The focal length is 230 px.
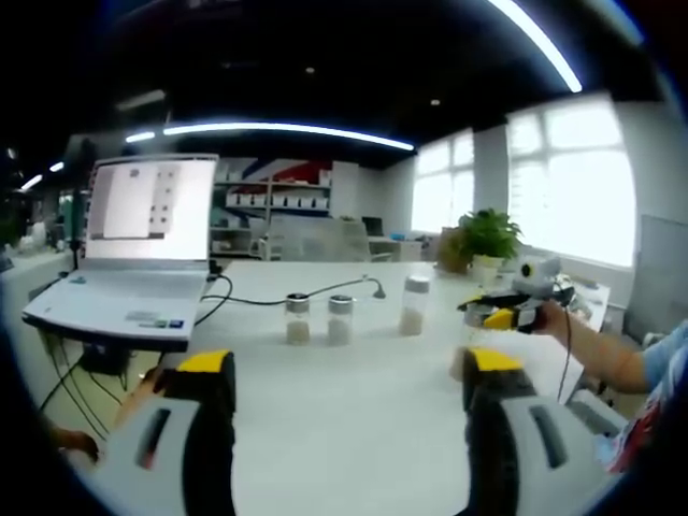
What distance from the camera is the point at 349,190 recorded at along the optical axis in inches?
206.32

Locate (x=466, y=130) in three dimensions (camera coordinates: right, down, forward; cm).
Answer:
(185.7, -199.7, 285.0)

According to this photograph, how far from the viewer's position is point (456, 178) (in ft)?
10.50

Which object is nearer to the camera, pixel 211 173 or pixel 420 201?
pixel 211 173

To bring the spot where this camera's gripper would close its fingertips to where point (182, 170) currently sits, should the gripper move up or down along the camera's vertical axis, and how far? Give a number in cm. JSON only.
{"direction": "up", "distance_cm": 22.9}

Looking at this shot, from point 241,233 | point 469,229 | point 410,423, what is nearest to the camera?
point 410,423

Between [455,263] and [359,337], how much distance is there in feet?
2.89

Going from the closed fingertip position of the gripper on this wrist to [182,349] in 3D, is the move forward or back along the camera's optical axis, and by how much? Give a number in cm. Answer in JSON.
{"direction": "forward", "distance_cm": 4.7}

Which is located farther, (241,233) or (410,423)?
(241,233)

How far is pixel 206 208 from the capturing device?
38.3cm

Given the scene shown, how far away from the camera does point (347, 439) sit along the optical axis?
0.19 metres

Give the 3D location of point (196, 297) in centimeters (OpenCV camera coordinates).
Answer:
(-22.4, 6.1, 26.8)

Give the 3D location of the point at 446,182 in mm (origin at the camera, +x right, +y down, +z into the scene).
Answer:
(1641, -1242, 3431)

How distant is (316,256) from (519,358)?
143.1cm

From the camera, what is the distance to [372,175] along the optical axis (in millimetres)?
5379

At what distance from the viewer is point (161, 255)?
32.7cm

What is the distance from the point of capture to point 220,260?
13.902 ft

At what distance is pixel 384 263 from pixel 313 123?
3.55 meters

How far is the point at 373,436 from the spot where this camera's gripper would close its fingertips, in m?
0.17

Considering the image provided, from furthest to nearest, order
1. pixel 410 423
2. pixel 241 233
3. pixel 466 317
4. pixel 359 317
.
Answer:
pixel 241 233 > pixel 359 317 > pixel 466 317 > pixel 410 423

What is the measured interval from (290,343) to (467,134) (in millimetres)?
3762

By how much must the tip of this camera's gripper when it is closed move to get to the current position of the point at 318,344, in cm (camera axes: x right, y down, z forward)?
(-5.7, 12.0, 28.0)

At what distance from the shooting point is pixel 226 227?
14.659ft

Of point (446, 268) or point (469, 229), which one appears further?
point (446, 268)

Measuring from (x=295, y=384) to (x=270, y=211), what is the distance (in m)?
4.94

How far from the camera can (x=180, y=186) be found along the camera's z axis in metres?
0.35

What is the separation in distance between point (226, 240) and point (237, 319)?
4.89 meters
